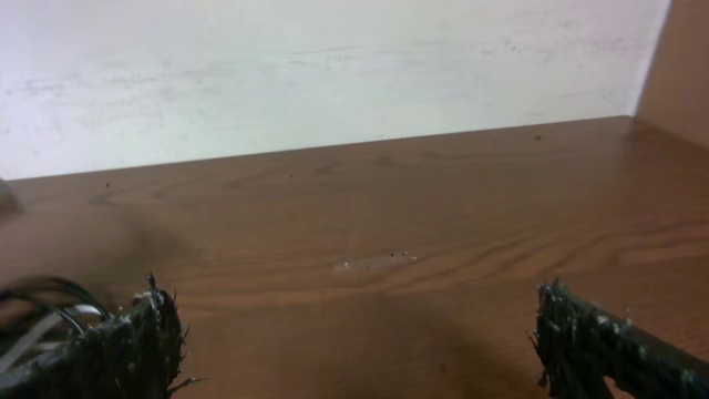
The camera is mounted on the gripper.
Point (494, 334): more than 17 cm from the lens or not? Yep
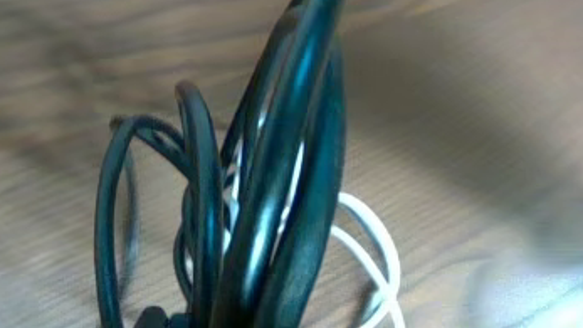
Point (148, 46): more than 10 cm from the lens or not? Yep
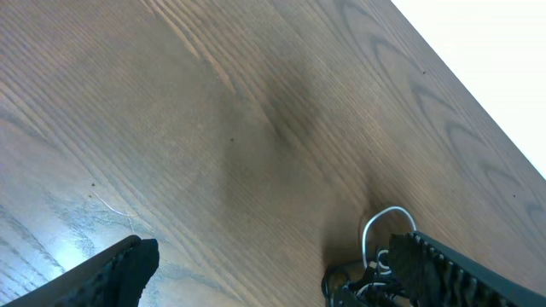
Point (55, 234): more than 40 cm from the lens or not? Nope
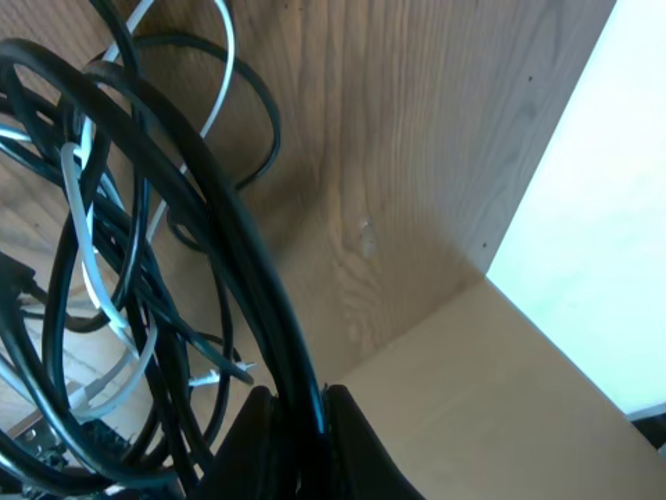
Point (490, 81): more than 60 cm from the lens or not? Nope
